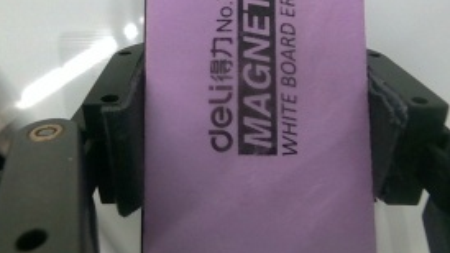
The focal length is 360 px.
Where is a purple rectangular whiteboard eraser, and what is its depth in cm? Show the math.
Location: (260, 232)
Edges: (146, 105), (367, 105)
Span in the image = 367 - 146 = 221 px
Actual span ≈ 5.8 cm
Distance from the camera = focal length · actual span / span in the image = 360 · 5.8 / 221 = 9.4 cm
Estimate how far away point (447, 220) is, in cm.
7.4
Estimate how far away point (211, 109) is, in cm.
9.3
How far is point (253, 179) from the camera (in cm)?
9.2
